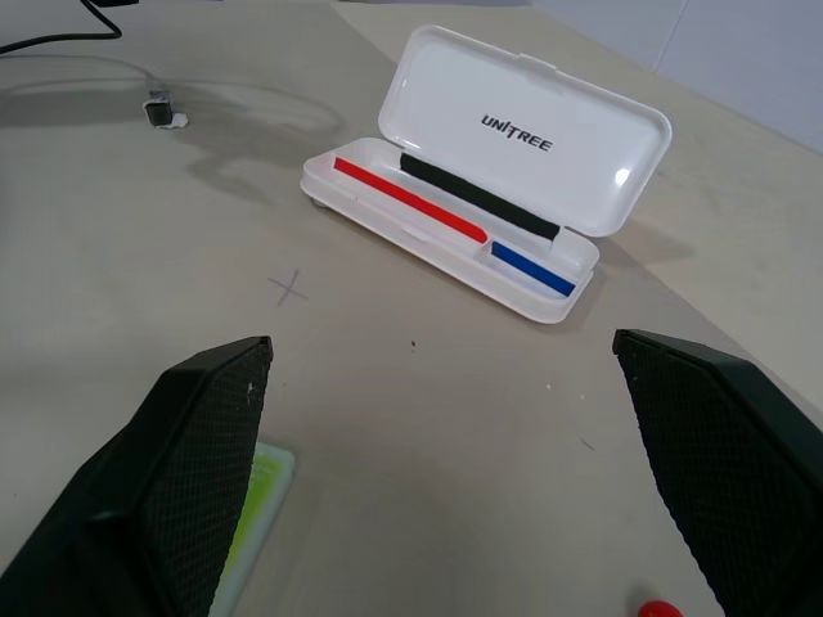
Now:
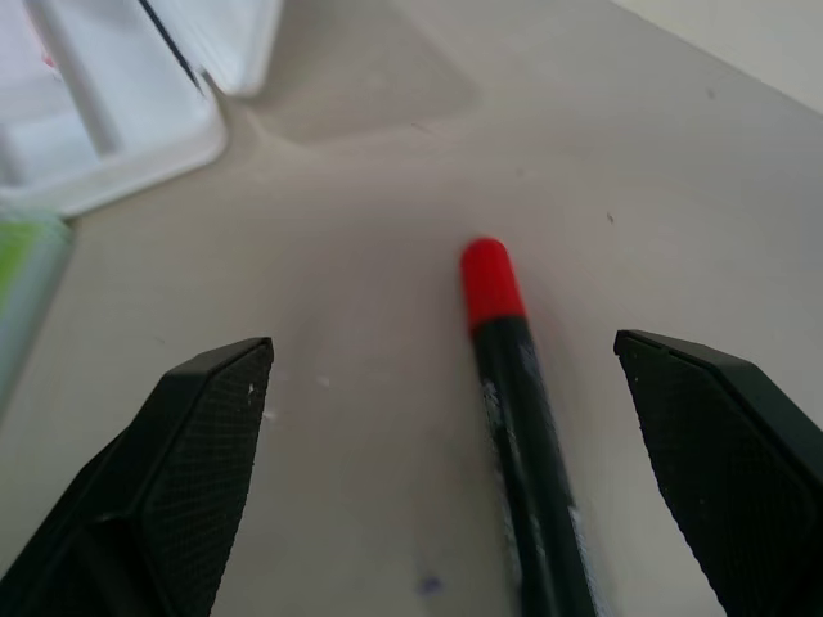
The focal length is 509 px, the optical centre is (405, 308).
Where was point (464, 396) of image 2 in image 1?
out of view
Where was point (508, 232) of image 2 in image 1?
hidden
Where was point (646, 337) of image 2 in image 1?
on the gripper
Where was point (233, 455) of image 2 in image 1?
on the gripper
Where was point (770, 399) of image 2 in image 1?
on the gripper
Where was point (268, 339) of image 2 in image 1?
on the gripper
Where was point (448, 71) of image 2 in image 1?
hidden
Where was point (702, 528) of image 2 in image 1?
on the gripper
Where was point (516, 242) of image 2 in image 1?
hidden
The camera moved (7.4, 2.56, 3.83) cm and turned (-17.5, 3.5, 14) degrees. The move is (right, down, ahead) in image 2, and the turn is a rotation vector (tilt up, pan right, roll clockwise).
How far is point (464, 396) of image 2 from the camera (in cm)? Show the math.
Match in image 1: out of view, so can't triangulate
Estimated depth ≈ 15.1 cm
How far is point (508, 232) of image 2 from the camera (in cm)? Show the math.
Match in image 1: hidden, so can't triangulate
Estimated depth ≈ 18.4 cm
